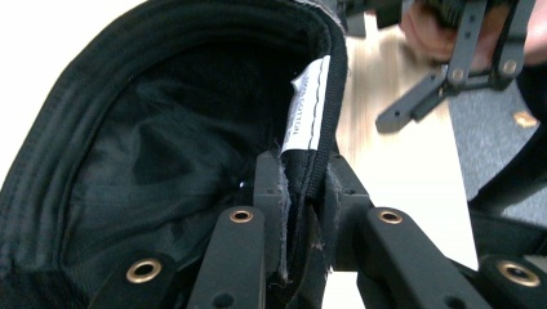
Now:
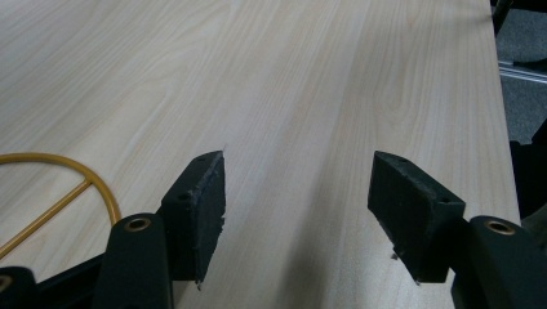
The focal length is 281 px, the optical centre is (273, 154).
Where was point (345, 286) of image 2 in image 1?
out of view
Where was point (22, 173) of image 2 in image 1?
out of view
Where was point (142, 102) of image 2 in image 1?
out of view
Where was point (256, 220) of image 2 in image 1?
out of view
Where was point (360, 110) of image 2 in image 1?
out of view
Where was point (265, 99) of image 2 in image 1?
out of view
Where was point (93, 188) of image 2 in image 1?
out of view
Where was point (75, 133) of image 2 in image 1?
out of view
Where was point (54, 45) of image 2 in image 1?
out of view
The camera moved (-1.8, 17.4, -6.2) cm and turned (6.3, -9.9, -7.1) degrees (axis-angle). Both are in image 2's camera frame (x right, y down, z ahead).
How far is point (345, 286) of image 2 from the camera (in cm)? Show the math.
In image 1: out of view, so can't triangulate
Depth ≈ 13.1 cm
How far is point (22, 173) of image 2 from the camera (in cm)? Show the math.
In image 1: out of view, so can't triangulate
Depth ≈ 17.1 cm
